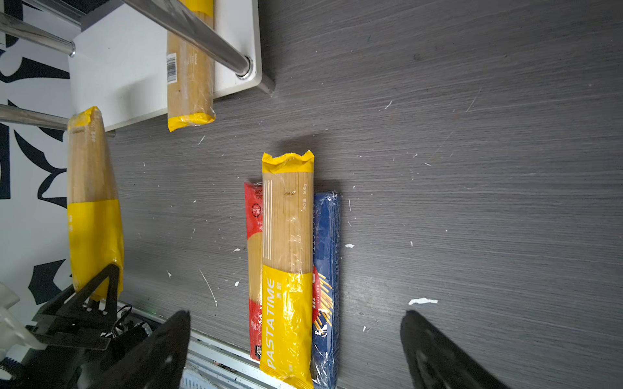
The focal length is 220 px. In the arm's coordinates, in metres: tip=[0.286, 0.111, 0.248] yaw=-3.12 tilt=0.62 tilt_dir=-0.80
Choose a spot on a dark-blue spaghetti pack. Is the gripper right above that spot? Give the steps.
Dark-blue spaghetti pack: pixel (327, 200)
Where the gripper would land: (377, 231)
Error right in the image ≈ -0.063 m
Error up in the image ≈ 0.040 m
Image right, in the arm's axes = (cos(yaw), sin(yaw)) = (cos(-3.12), sin(-3.12)) = (-1.000, -0.022)
Image up, in the arm's axes = (-sin(yaw), cos(yaw)) = (0.022, -1.000)
Move = error right × image right + error up × image up = -0.063 × (-1.000, -0.022) + 0.040 × (0.022, -1.000) = (0.064, -0.039) m
New position = tip + move = (0.286, 0.111) + (0.064, -0.039) = (0.350, 0.072) m
Distance to move = √(0.064² + (-0.039)²) = 0.075 m
Lined up (within 0.02 m)? 0.075 ≥ 0.02, so no
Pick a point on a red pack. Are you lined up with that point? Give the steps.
Red pack: pixel (251, 188)
Where the gripper would land: (377, 231)
Error right in the image ≈ -0.201 m
Error up in the image ≈ 0.055 m
Image right, in the arm's axes = (cos(yaw), sin(yaw)) = (cos(-3.12), sin(-3.12)) = (-1.000, -0.022)
Image up, in the arm's axes = (-sin(yaw), cos(yaw)) = (0.022, -1.000)
Move = error right × image right + error up × image up = -0.201 × (-1.000, -0.022) + 0.055 × (0.022, -1.000) = (0.202, -0.051) m
New position = tip + move = (0.286, 0.111) + (0.202, -0.051) = (0.488, 0.060) m
Distance to move = √(0.202² + (-0.051)²) = 0.208 m
Lined up (within 0.02 m)? 0.208 ≥ 0.02, so no
